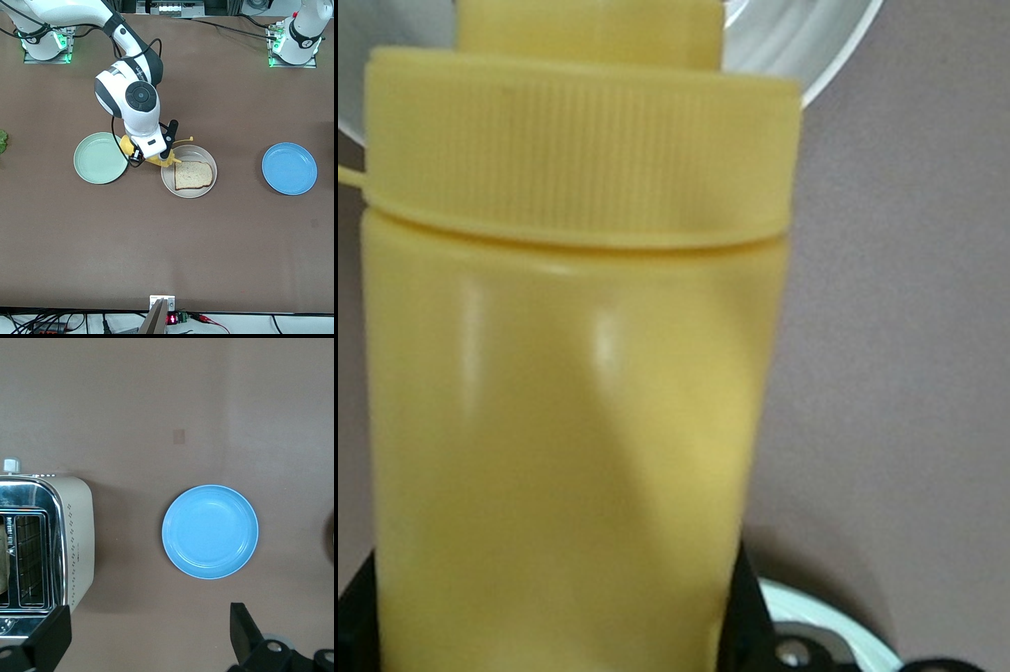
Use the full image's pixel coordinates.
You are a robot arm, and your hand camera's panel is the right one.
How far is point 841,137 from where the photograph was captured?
0.25m

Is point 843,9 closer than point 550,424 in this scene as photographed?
No

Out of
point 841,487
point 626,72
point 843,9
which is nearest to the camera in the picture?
point 626,72

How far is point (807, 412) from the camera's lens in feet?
0.91

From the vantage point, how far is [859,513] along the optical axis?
0.29 m

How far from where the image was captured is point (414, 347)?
88 millimetres

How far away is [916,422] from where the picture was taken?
28.1cm

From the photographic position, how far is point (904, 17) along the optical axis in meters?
0.24

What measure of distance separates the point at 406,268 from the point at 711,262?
33 mm

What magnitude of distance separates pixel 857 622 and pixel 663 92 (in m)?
0.27

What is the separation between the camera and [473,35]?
0.09 metres

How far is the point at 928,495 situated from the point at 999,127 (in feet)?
0.42

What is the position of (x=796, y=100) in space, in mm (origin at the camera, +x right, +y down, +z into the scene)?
(14, -27, 89)

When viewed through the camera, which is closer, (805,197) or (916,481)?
(805,197)

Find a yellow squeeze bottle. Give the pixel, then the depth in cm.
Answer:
[574,412], 8.7 cm

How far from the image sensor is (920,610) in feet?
0.99

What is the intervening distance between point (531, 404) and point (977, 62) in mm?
218

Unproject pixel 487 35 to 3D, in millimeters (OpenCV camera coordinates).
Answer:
(-21, -33, 83)
